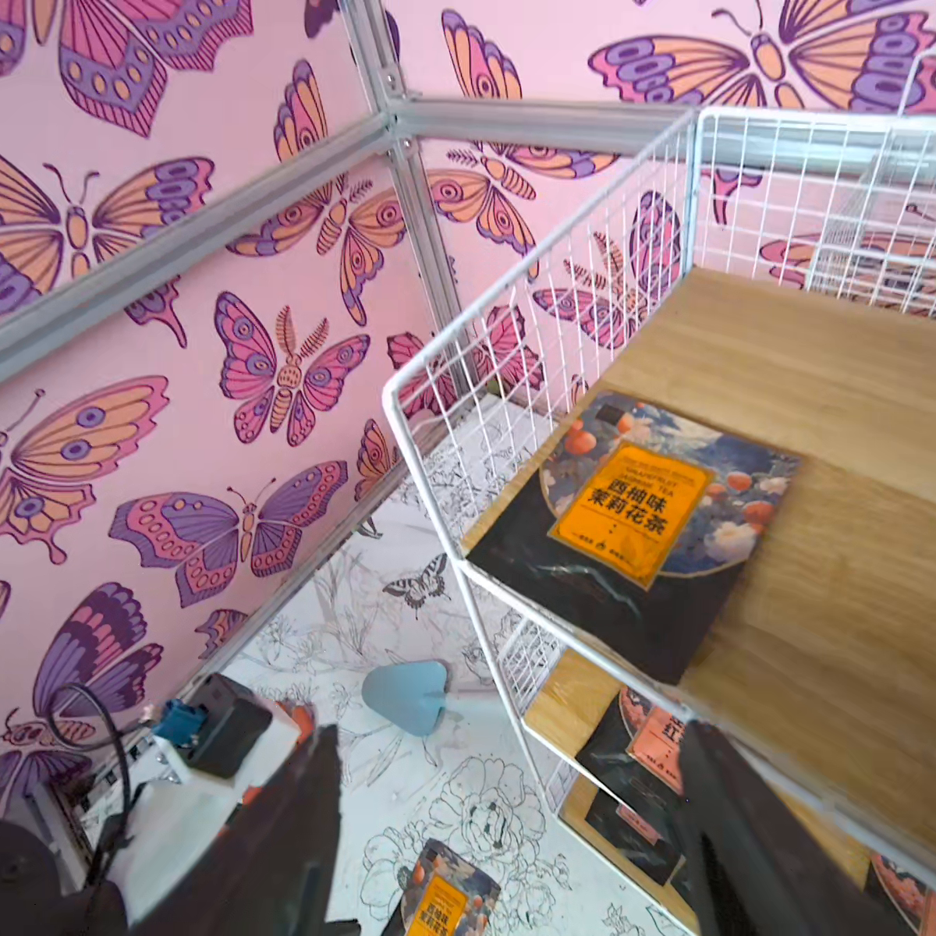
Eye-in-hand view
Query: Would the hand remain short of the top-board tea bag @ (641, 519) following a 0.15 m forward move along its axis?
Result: No.
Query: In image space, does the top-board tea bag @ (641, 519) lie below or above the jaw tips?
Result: Above.
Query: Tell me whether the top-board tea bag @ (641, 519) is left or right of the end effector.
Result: Right.
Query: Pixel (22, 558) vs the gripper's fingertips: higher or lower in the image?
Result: Higher.
